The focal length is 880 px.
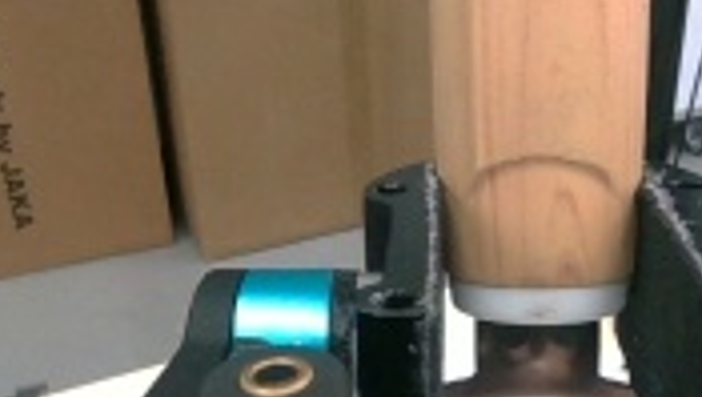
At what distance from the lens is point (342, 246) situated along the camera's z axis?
2072mm

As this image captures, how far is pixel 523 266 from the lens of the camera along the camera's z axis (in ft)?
0.322

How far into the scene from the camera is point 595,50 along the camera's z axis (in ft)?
0.307

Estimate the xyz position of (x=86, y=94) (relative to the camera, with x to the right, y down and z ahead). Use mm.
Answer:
(-546, -218, 1891)

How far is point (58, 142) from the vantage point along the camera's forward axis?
1909 millimetres

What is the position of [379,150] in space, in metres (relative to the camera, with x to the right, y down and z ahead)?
(0.072, -0.114, 2.076)

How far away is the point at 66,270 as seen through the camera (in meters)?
2.015

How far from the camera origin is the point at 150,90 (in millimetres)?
1933

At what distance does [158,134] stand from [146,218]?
197mm

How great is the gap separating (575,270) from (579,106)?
19 millimetres

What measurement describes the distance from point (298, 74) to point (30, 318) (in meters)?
0.753

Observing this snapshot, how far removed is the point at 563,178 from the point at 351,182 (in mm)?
1988

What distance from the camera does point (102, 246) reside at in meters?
2.036

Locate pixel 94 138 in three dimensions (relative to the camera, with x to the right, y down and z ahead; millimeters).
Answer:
(-542, -128, 1933)

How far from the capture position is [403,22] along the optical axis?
6.464ft

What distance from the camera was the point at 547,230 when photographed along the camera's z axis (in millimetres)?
97
